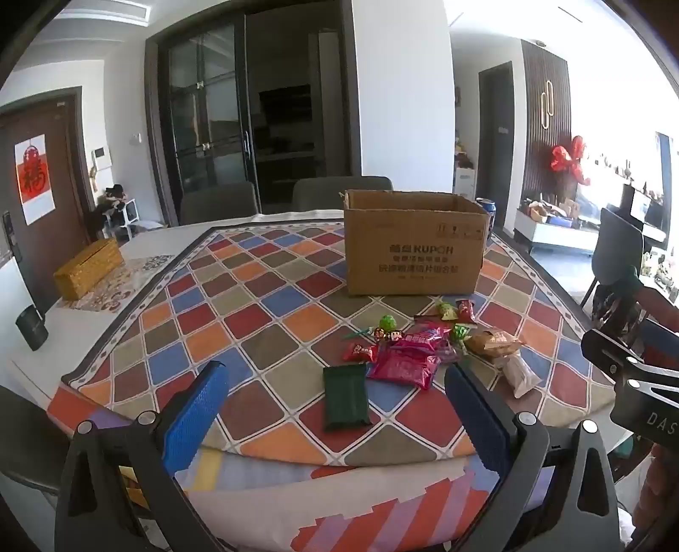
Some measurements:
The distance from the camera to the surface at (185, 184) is 175 cm.
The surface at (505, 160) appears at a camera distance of 257 cm.
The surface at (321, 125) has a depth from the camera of 161 cm.
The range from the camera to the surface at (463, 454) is 19 cm.
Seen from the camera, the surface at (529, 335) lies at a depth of 33 cm.
